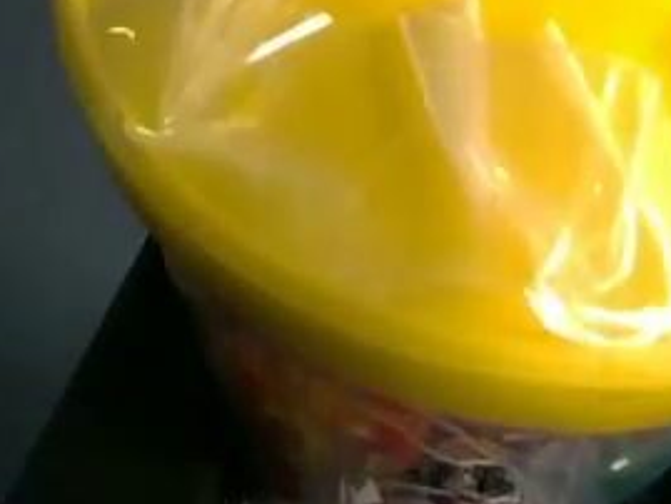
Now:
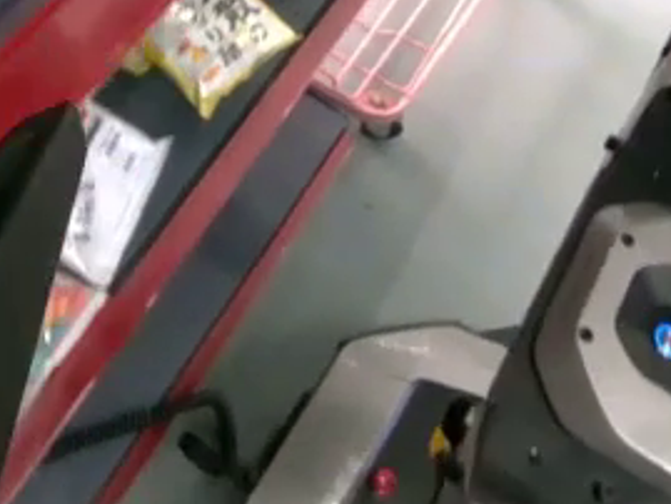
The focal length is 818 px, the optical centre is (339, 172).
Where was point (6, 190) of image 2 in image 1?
on the gripper
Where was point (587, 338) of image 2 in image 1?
out of view
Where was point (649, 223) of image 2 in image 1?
out of view
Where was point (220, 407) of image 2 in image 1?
out of view
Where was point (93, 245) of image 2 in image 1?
out of view
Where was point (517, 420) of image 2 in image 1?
out of view
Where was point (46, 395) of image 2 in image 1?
out of view
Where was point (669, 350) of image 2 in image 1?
out of view
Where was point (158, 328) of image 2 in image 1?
out of view
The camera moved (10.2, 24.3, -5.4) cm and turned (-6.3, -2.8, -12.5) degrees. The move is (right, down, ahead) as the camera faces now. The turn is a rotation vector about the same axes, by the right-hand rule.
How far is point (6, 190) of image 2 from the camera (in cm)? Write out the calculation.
Match in image 1: it moves with the camera, so can't triangulate
Estimated depth ≈ 10.2 cm
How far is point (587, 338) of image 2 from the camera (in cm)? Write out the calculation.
Match in image 1: out of view, so can't triangulate
Estimated depth ≈ 38.6 cm
